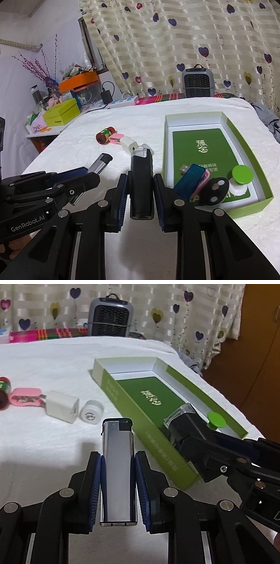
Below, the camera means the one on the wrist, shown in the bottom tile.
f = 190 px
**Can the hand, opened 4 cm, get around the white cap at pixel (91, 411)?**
yes

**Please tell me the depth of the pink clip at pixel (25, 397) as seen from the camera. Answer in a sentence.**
The distance from the camera to the pink clip at pixel (25, 397) is 23.2 cm.

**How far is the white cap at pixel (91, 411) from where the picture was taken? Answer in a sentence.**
The distance from the camera to the white cap at pixel (91, 411) is 22.7 cm.

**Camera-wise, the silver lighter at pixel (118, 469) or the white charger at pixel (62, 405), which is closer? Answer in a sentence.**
Comparing the silver lighter at pixel (118, 469) with the white charger at pixel (62, 405), the nearer to the camera is the silver lighter.

